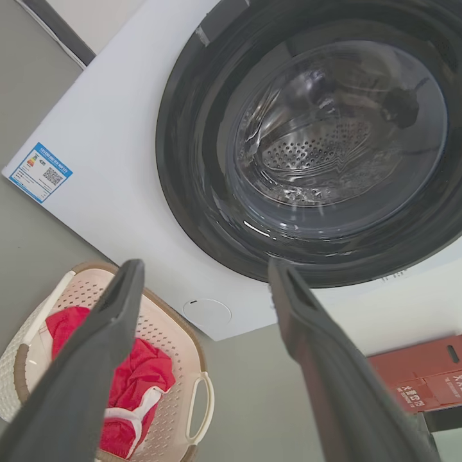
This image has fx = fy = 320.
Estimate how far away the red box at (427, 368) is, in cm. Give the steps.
Real span ~ 26.8 cm
Opposite edges: (421, 343), (437, 408)
Span in pixels = sqrt((437 - 421)**2 + (408 - 343)**2) = 67 px
Distance from the camera = focal length * real span / span in pixels = 320 * 26.8 / 67 = 128.0 cm
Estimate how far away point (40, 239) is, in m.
0.59
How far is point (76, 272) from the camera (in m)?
0.46
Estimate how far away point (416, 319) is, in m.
1.25
